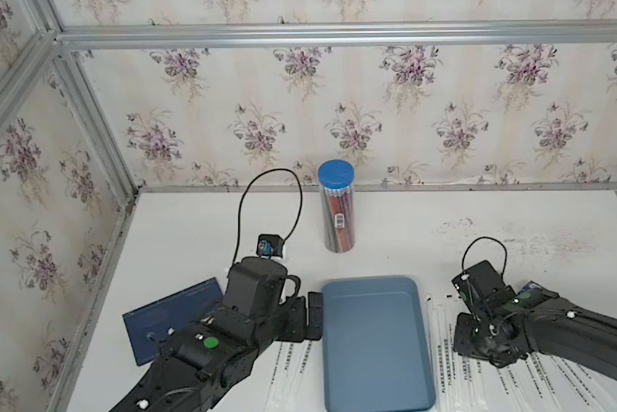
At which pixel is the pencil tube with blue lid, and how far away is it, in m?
(337, 177), 0.978 m
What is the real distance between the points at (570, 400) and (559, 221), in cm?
42.4
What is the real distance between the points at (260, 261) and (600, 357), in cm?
39.8
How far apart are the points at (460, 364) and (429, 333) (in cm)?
8.0
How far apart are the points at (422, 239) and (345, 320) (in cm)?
25.3
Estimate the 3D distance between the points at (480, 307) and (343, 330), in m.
0.32
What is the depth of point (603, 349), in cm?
55.6
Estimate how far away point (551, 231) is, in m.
1.16
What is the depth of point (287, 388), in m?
0.92
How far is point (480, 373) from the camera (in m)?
0.94
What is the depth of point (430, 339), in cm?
98.1
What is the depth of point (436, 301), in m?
1.04
